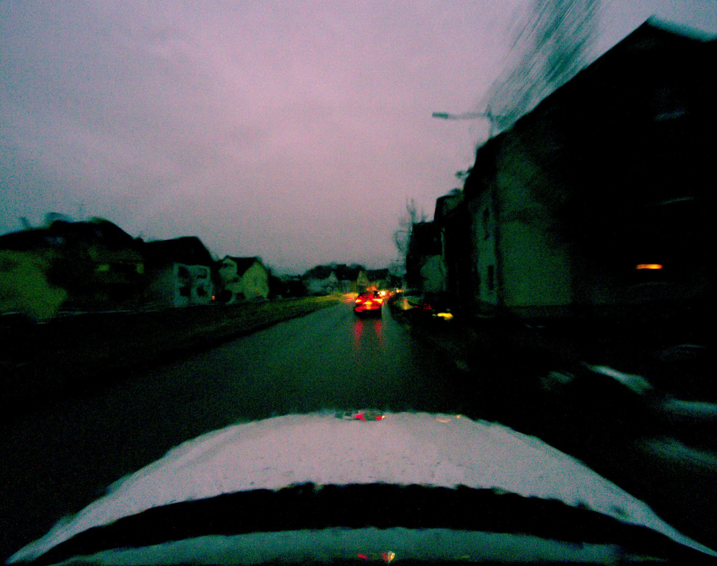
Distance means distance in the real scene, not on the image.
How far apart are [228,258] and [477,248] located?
5030 centimetres

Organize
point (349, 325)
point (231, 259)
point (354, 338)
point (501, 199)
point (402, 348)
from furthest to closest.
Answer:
point (231, 259)
point (349, 325)
point (354, 338)
point (402, 348)
point (501, 199)

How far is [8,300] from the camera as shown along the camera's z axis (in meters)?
29.2

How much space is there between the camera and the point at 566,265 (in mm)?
12390

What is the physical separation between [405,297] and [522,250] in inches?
354

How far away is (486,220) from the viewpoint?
16088 mm

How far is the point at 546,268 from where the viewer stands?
12.5 metres

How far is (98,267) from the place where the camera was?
1240 inches

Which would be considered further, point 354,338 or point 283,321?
point 283,321

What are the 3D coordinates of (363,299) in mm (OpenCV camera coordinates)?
(299, 1084, 20118)

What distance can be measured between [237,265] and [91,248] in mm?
27718

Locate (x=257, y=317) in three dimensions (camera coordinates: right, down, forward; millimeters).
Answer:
(-5033, 1688, 15686)

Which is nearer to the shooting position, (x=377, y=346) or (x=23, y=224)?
(x=377, y=346)

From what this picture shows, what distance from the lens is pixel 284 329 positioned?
13.3 m

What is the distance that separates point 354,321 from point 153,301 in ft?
100.0

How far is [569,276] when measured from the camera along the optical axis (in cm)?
1239

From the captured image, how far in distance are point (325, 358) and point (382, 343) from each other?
2.49 metres

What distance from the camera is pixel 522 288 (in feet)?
41.7

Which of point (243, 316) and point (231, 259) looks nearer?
point (243, 316)

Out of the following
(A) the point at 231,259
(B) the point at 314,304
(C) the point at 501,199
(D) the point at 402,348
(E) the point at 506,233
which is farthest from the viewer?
(A) the point at 231,259

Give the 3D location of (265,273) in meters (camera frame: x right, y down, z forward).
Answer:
(-19.60, -1.99, 66.42)

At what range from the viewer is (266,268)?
66.2 meters

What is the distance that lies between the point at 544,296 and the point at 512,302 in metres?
1.18
